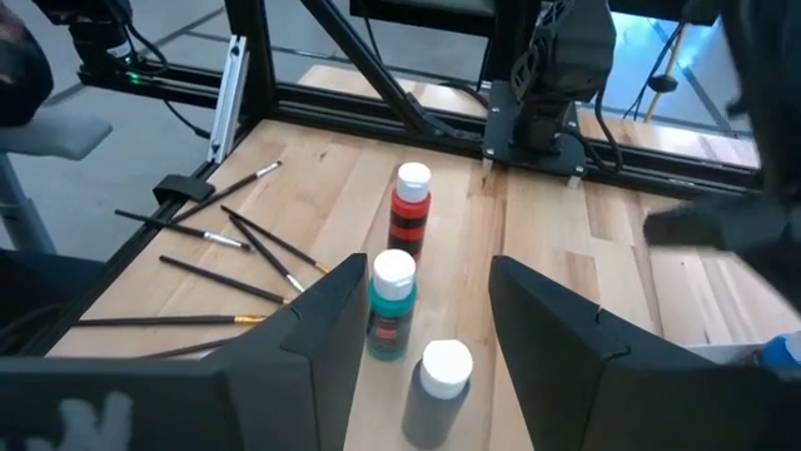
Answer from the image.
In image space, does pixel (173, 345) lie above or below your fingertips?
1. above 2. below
2
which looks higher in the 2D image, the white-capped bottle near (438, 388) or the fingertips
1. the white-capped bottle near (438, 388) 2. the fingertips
2
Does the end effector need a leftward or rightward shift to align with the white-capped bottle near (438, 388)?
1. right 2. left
1
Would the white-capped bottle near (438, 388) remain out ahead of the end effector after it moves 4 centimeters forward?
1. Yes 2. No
1
